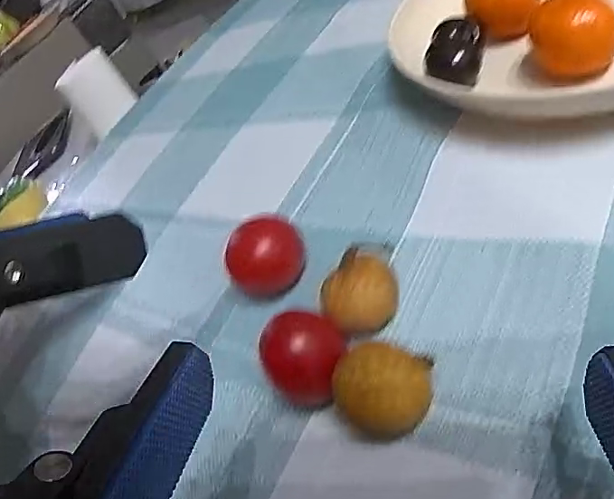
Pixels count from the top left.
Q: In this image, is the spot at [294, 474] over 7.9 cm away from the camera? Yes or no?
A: Yes
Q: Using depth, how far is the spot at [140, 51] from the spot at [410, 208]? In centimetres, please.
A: 166.8 cm
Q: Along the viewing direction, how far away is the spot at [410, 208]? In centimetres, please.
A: 22.0 cm
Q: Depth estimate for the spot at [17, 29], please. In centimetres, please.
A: 125.4 cm
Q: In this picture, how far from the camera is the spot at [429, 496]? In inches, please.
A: 5.6 in
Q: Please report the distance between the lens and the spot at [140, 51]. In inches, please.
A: 65.2 in
